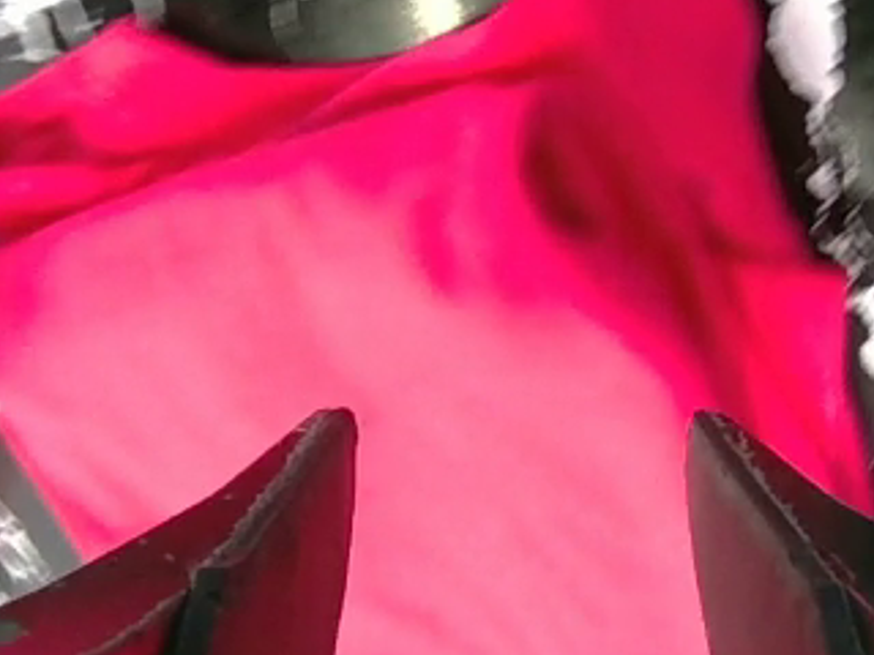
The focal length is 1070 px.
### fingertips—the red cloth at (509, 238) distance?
3.2 centimeters

